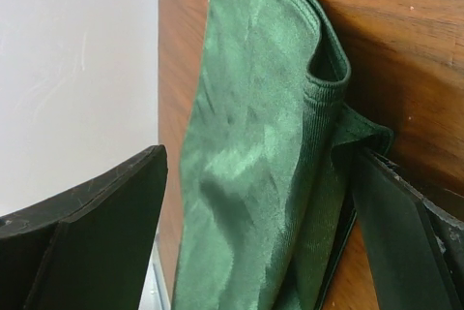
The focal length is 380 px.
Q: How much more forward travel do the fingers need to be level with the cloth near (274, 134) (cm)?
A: Roughly 4.4 centimetres ahead of the tips.
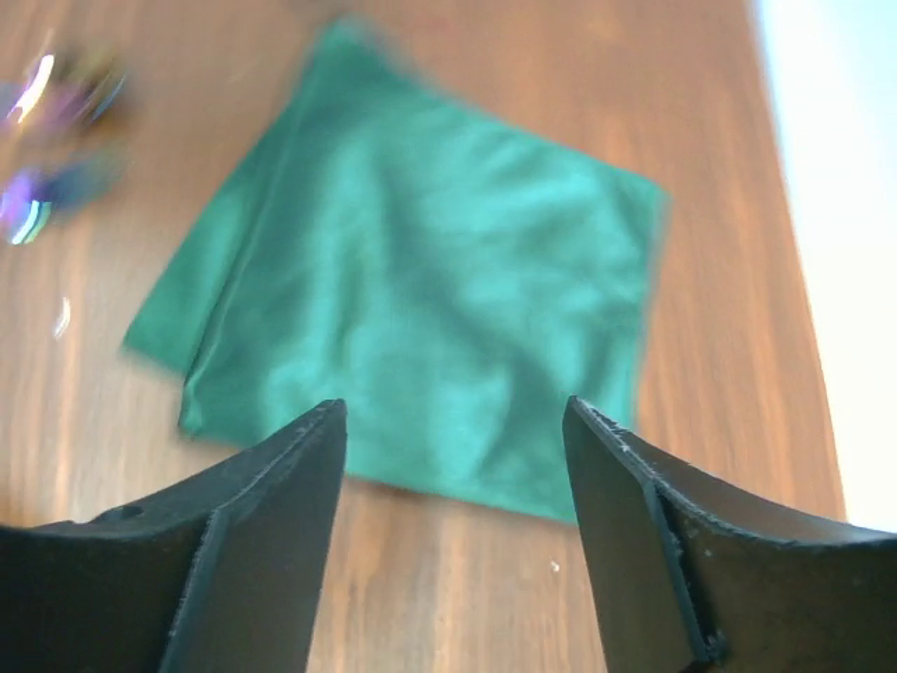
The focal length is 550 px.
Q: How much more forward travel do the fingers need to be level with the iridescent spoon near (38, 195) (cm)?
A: Roughly 15.5 centimetres ahead of the tips.
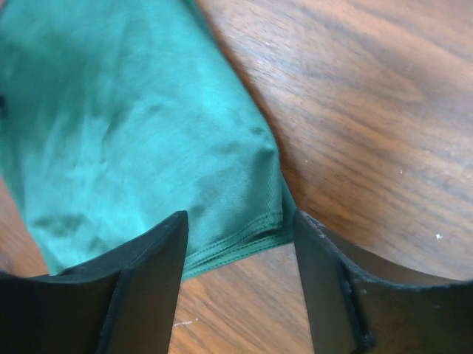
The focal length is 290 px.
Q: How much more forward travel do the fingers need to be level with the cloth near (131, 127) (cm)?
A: Roughly 7.1 centimetres ahead of the tips.
